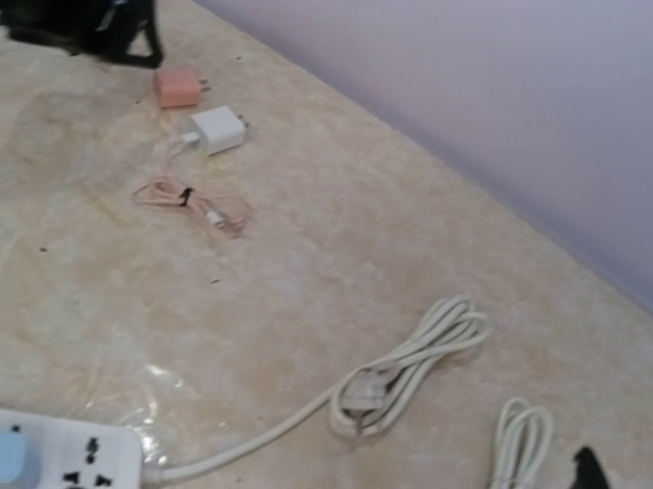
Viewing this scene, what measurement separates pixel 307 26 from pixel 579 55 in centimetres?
32.5

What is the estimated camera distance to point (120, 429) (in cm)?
30.1

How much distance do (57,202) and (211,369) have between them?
7.93 inches

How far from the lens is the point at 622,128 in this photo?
0.48 metres

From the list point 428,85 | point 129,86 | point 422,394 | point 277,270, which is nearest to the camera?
point 422,394

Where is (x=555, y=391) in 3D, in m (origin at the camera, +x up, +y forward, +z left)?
(-0.136, 0.447, -0.216)

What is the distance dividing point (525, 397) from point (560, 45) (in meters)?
0.34

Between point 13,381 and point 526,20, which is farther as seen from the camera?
point 526,20

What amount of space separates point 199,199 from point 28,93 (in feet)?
0.75

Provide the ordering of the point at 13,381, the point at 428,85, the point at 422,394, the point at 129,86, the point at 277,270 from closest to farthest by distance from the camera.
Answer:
1. the point at 13,381
2. the point at 422,394
3. the point at 277,270
4. the point at 129,86
5. the point at 428,85

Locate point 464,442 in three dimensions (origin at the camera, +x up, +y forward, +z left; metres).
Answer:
(-0.158, 0.393, -0.115)

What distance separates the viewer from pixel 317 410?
378 millimetres

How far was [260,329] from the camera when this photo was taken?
1.331 ft

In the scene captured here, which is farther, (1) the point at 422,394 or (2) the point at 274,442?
(1) the point at 422,394

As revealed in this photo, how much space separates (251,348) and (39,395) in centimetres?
15.9

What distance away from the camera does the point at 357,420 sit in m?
0.36

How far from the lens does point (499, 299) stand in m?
0.50

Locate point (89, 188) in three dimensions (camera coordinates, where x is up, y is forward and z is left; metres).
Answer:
(0.050, 0.439, 0.206)

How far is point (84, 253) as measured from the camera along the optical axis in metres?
0.40

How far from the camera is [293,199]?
498 millimetres

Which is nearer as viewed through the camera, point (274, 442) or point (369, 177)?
point (274, 442)

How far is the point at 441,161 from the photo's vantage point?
60.1 cm

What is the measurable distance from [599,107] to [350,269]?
1.004ft
